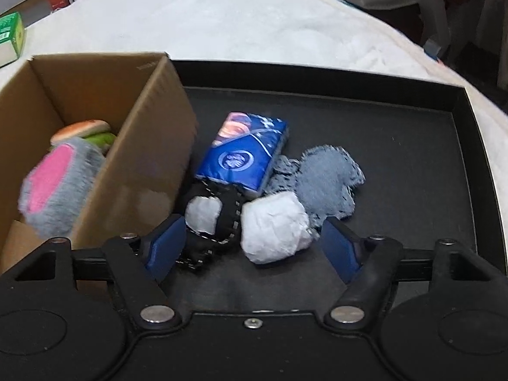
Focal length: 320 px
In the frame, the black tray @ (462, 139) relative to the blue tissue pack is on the right.
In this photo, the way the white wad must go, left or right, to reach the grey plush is left.
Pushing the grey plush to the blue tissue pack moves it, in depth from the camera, farther
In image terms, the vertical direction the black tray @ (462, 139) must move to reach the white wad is down.
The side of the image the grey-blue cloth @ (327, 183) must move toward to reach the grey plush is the left.
